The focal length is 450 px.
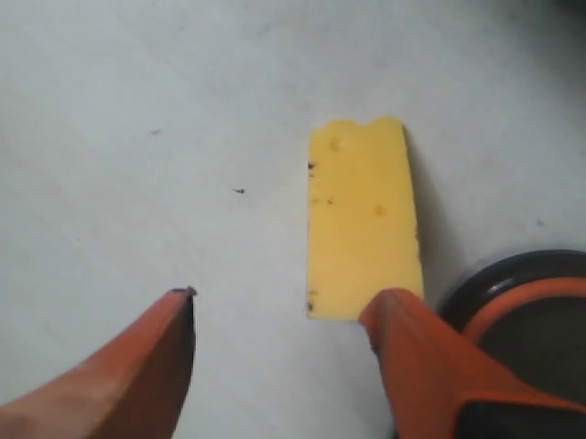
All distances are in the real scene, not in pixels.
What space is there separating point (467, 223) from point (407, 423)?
0.082 metres

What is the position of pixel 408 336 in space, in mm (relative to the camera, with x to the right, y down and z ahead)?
(25, 29, 96)

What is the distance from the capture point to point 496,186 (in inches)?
6.08

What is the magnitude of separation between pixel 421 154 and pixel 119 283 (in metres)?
0.131

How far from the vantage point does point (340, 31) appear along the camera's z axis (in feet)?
0.489

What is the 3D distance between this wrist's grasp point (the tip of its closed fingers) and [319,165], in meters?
0.052

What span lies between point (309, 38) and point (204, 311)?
0.112 m

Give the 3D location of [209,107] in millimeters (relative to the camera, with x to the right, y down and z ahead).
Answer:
(-30, -34, 163)

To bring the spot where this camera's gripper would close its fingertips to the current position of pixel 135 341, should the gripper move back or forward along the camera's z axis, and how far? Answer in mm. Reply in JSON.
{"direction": "back", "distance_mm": 34}

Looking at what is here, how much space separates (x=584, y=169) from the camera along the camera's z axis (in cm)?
14.9

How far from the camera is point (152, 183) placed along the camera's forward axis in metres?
0.174

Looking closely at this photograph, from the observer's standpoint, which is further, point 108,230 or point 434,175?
point 108,230

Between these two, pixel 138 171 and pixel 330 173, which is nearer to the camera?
pixel 330 173

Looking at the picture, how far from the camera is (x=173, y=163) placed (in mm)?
170

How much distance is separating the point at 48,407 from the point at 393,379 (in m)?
0.073

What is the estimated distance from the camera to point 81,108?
17.1 cm

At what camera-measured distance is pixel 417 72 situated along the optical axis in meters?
0.149

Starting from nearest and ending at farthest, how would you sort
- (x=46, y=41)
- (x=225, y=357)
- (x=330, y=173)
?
(x=330, y=173)
(x=46, y=41)
(x=225, y=357)

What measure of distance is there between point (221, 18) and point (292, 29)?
0.98 inches

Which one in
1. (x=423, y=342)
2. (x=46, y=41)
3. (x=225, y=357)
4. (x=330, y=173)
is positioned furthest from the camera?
(x=225, y=357)

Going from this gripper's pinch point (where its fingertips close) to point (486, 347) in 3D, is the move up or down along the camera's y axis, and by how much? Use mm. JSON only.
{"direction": "down", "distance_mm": 21}

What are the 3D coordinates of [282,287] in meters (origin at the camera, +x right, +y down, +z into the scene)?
(-0.003, 0.034, 0.176)

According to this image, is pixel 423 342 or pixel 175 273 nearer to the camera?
pixel 423 342

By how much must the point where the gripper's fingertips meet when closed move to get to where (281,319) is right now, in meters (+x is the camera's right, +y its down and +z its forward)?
(-0.003, 0.015, 0.059)

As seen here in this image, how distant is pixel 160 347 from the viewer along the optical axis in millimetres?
88

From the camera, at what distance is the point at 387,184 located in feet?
0.462

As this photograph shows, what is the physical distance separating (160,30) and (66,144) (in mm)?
59
